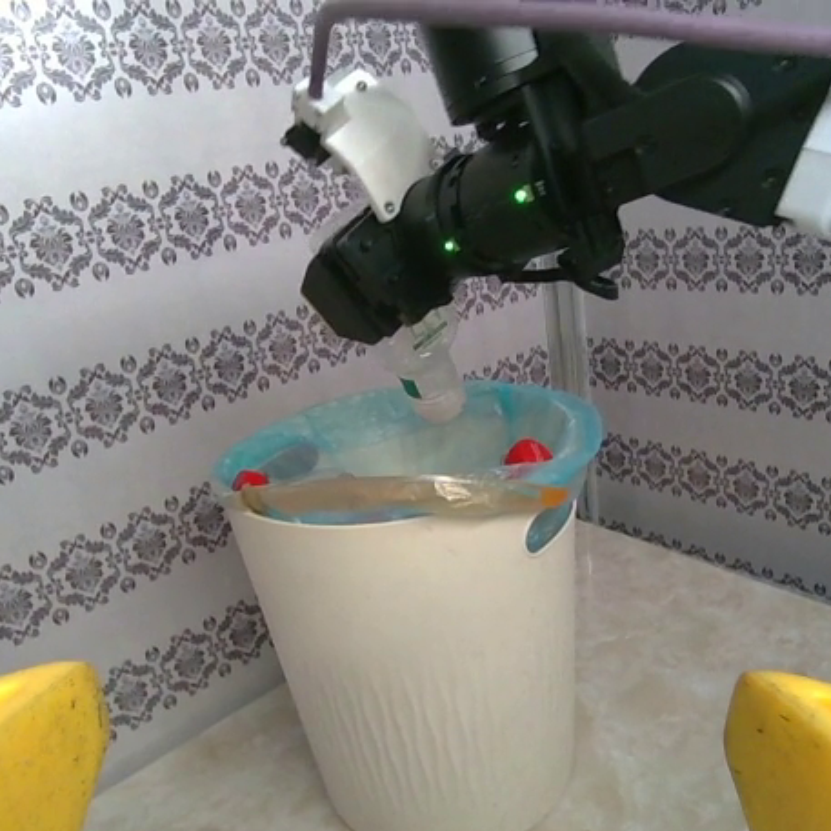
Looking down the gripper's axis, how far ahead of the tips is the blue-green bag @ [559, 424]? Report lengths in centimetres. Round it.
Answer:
~41 centimetres.
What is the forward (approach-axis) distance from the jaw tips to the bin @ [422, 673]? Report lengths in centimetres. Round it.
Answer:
~27 centimetres.
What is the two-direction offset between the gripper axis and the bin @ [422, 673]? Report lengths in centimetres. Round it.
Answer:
1 centimetre right and 26 centimetres down.
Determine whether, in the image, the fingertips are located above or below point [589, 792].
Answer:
The fingertips appear above point [589, 792] in the image.
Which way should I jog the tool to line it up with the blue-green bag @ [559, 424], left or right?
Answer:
Right.
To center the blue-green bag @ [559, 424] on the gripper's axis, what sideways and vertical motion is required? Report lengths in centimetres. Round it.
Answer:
11 centimetres right and 15 centimetres down.
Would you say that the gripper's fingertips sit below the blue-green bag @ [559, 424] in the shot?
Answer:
Yes.
